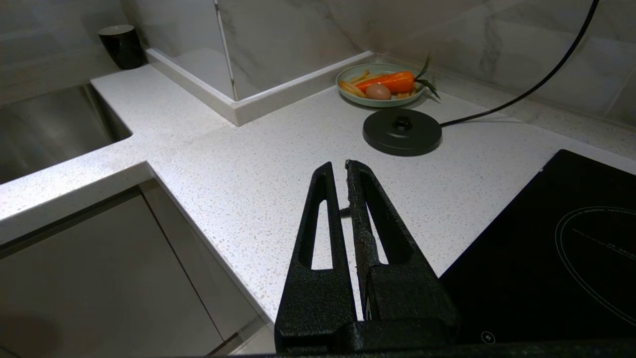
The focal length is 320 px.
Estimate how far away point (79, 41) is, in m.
0.83
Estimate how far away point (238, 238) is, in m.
0.41
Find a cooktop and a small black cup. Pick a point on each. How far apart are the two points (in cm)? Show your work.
Cooktop: pixel (539, 281), depth ≈ 33.9 cm
Small black cup: pixel (120, 40), depth ≈ 79.0 cm
Difference across the image ≈ 86.2 cm
Depth difference = 79.0 - 33.9 = 45.1 cm
Distance = √(difference across the image² + depth difference²) = √(86.2² + 45.1²) = 97.3 cm
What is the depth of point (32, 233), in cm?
48.8
